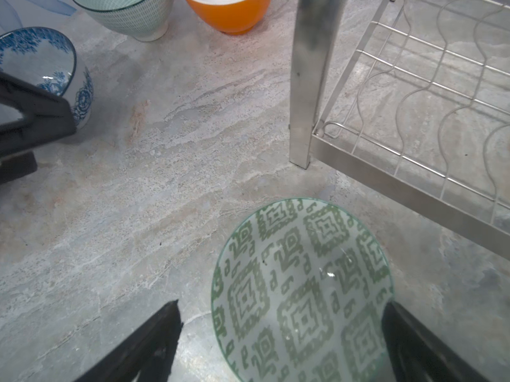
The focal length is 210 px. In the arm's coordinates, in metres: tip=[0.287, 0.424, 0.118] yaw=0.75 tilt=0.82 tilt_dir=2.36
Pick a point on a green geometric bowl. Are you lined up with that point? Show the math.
Green geometric bowl: pixel (301, 291)
Going straight down, the gripper lands at: (285, 294)
Gap right in the picture: about 0.014 m
Gap up in the picture: about 0.002 m
Picture right, in the arm's axes = (cos(yaw), sin(yaw)) = (cos(0.75), sin(0.75)) = (0.732, 0.682)
Picture up, in the arm's axes = (-sin(yaw), cos(yaw)) = (-0.682, 0.732)
Move = gap right * picture right + gap up * picture up = 0.014 * (0.732, 0.682) + 0.002 * (-0.682, 0.732) = (0.009, 0.011) m
New position = tip + move = (0.287, 0.424) + (0.009, 0.011) = (0.296, 0.435) m
Distance to move = sqrt(0.009^2 + 0.011^2) = 0.014 m
Lined up (within 0.02 m)? 0.014 < 0.02, so yes
